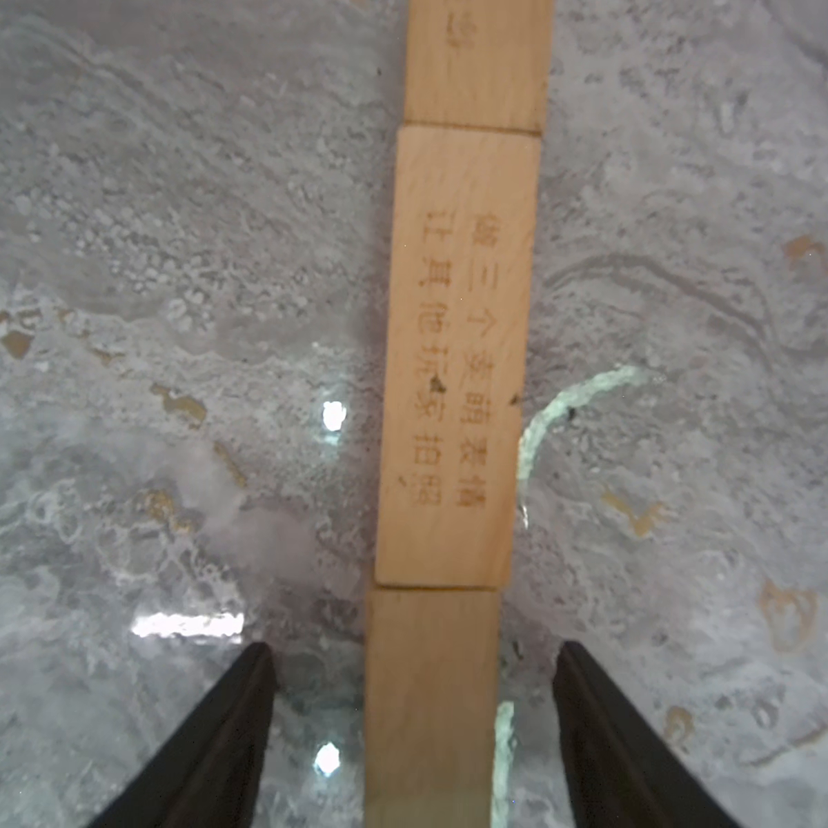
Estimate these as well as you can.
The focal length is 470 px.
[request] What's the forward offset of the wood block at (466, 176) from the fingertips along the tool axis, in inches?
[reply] The wood block at (466, 176) is 1.0 inches ahead.
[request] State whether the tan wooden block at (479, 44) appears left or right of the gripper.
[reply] The tan wooden block at (479, 44)? right.
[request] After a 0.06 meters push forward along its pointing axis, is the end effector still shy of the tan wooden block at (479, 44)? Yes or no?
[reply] no
